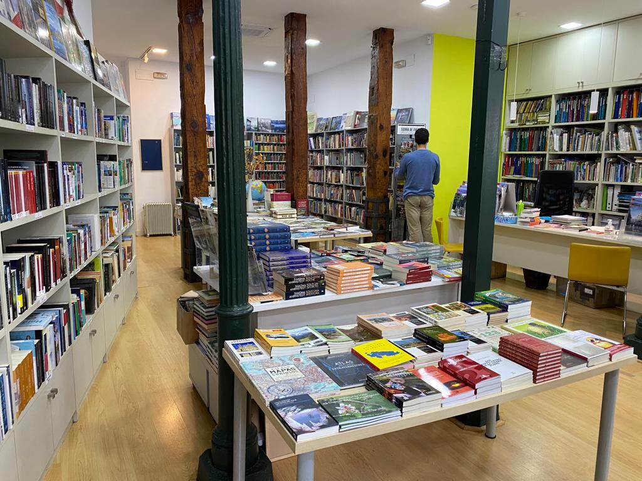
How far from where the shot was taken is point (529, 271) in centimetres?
569

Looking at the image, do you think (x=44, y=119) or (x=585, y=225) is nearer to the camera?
(x=44, y=119)

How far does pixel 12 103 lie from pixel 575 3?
6.41 m

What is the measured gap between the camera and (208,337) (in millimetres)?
2689

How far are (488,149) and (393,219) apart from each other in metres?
4.98

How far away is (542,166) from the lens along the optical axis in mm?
7605

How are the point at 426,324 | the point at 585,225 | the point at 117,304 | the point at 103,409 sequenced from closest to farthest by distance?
the point at 426,324
the point at 103,409
the point at 117,304
the point at 585,225

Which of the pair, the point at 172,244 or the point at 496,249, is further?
the point at 172,244

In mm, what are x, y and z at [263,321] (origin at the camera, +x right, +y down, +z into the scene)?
(-293, 411, 2393)

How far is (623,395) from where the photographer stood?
3.17 meters

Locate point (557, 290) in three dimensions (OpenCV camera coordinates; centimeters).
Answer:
(277, 59, 554)

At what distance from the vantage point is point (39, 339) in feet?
7.29

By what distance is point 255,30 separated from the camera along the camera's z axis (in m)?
7.34

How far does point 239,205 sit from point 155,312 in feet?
10.5

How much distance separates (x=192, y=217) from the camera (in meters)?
3.14

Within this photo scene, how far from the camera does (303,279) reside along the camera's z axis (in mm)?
2402

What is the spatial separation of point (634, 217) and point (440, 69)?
4.17 meters

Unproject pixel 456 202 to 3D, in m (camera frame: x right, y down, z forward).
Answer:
(1.77, -0.49, 6.16)

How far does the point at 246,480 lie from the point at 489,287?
1656 mm

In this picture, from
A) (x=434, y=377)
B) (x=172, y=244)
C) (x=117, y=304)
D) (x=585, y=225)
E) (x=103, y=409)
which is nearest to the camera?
(x=434, y=377)

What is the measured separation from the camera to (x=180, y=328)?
2.96m

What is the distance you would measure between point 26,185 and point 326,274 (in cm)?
150

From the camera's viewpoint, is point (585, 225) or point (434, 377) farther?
point (585, 225)
